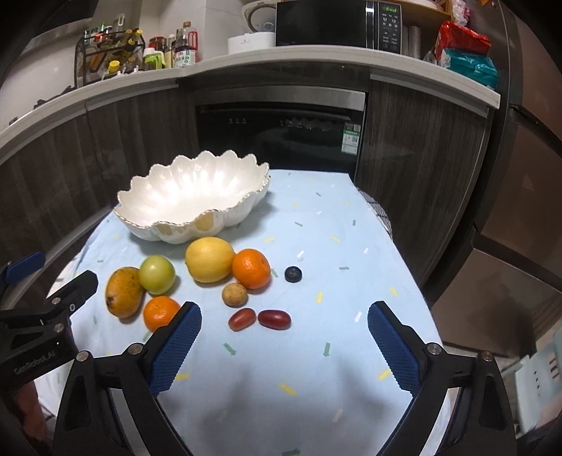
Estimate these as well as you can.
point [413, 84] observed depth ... 13.0 inches
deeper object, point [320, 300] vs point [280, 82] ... Point [280, 82]
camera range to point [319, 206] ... 15.4 inches
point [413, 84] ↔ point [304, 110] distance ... 11.7 inches
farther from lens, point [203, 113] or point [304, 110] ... Point [203, 113]
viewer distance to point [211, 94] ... 22.5 inches
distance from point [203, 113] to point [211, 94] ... 3.2 inches
